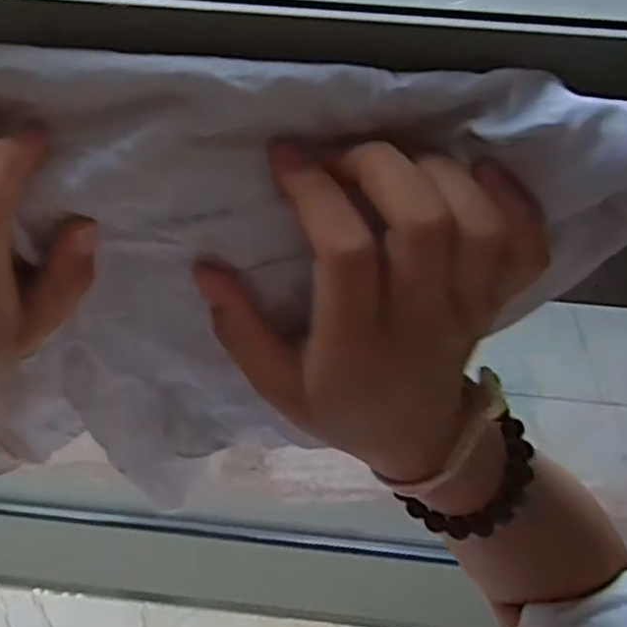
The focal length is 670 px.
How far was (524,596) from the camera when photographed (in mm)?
406

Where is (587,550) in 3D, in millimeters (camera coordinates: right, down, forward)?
(128, 113, 401)

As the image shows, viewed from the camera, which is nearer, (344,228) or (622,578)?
(344,228)

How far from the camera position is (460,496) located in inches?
13.46

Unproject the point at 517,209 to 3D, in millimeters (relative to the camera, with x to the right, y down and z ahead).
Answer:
(63, -36, 236)

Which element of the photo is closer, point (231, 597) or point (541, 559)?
point (541, 559)

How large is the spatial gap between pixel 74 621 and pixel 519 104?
4.961 ft

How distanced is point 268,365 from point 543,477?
207 mm

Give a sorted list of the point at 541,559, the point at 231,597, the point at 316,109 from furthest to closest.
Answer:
the point at 231,597, the point at 541,559, the point at 316,109

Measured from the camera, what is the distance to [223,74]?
0.20 metres

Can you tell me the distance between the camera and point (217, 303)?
0.25m

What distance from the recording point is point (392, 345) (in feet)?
0.77

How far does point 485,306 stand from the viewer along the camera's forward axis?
25.6 centimetres

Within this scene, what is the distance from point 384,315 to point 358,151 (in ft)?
0.18

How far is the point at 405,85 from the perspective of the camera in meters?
0.21

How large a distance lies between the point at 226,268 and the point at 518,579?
0.833 feet

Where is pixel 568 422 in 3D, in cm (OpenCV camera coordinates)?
(69.4, 28.3, 224.1)

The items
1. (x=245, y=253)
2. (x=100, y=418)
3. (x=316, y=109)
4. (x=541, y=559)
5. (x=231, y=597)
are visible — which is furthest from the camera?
(x=231, y=597)

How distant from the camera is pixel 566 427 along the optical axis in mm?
2245

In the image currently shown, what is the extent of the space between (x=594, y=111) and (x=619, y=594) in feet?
0.91

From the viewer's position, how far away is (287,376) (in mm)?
253

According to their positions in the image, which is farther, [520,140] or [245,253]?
[245,253]

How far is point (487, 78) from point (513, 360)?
83.52 inches
